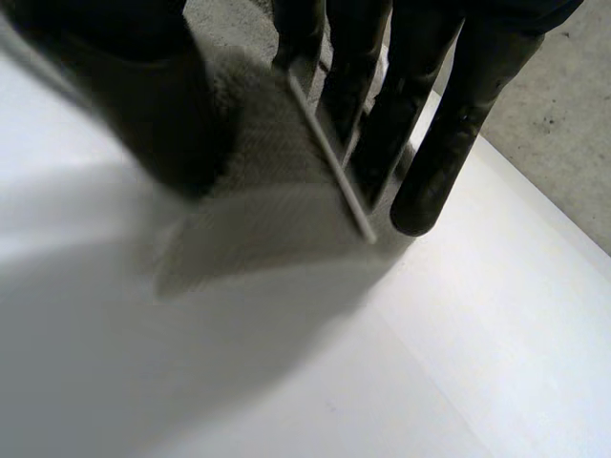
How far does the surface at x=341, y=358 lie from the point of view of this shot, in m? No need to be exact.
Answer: 0.13m.
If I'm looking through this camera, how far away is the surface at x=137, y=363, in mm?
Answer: 105mm.
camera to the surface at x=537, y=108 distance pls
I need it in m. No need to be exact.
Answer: 0.56m.
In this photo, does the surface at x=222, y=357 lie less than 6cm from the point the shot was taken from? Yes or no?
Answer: No.
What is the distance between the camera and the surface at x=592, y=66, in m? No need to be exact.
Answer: 0.51m.
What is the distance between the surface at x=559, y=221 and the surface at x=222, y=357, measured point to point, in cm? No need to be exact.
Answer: 55cm.
